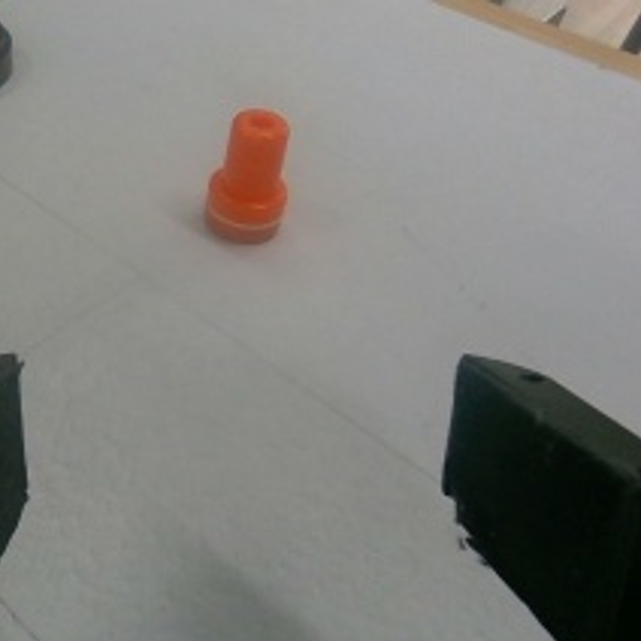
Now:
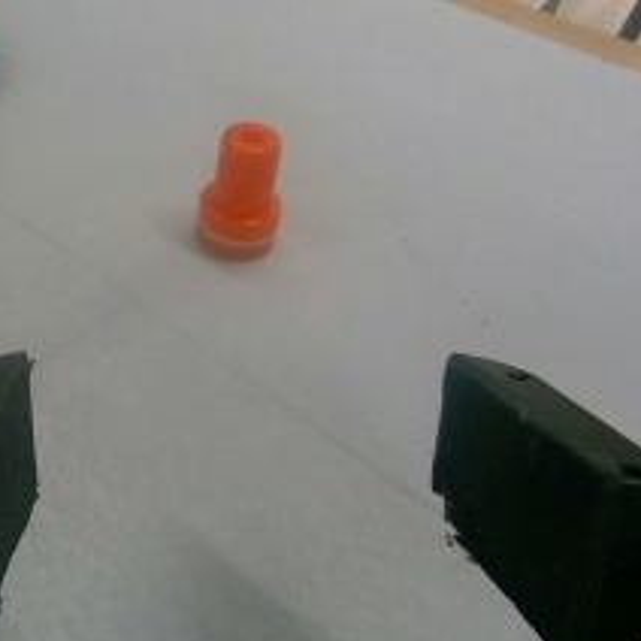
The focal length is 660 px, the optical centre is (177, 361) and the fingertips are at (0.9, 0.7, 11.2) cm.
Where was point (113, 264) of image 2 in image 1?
[124, 244]
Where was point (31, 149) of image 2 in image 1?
[46, 135]
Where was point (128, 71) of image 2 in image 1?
[140, 64]
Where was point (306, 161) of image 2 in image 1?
[311, 150]
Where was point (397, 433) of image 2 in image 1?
[402, 420]
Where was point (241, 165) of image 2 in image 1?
[251, 150]
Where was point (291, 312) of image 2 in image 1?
[296, 293]
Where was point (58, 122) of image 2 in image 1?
[73, 110]
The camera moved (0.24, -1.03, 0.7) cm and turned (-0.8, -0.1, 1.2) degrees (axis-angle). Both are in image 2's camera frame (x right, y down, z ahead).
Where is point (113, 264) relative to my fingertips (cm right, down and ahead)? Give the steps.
In image 1: (124, 244)
Lens distortion: small
With the camera's turn undone = (124, 244) rotated by (0.8, 0.1, -1.2) degrees = (122, 236)
Parallax in y = 236 - 264 = -28 px
Pixels from centre = 236 - 361 = -125 px
Depth = (focal length * move down - pixels from centre * move ahead) / parallax = (660 * (-1.03) - (-125) * 0.7) / (-28) = (-679.8 - (-87.5)) / (-28) = -592.3 / (-28) = 21.2 cm
Right of the camera = (x - centre x) * depth / focal length = (113 - 177) * 21.2 / 660 = -2.1 cm
Down from the camera = (y - centre y) * depth / focal length = (264 - 361) * 21.2 / 660 = -3.1 cm
From the fingertips = (right, down, depth) - fingertips = (-2.1, -3.1, 21.2) - (0.9, 0.7, 11.2) = (-3.0, -3.8, 10.0) cm
If I closed now, would that point be between the fingertips? no
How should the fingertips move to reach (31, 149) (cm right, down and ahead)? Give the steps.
In image 1: (46, 135)
Lens distortion: small
With the camera's turn undone = (46, 135) rotated by (0.8, 0.1, -1.2) degrees = (42, 128)
Parallax in y = 128 - 149 = -21 px
Pixels from centre = 128 - 361 = -233 px
Depth = (focal length * move down - pixels from centre * move ahead) / parallax = (660 * (-1.03) - (-233) * 0.7) / (-21) = (-679.8 - (-163.1)) / (-21) = -516.7 / (-21) = 24.6 cm
Right of the camera = (x - centre x) * depth / focal length = (31 - 177) * 24.6 / 660 = -5.4 cm
Down from the camera = (y - centre y) * depth / focal length = (149 - 361) * 24.6 / 660 = -7.9 cm
From the fingertips = (right, down, depth) - fingertips = (-5.4, -7.9, 24.6) - (0.9, 0.7, 11.2) = (-6.3, -8.6, 13.4) cm
If I closed now, would that point be between the fingertips? no
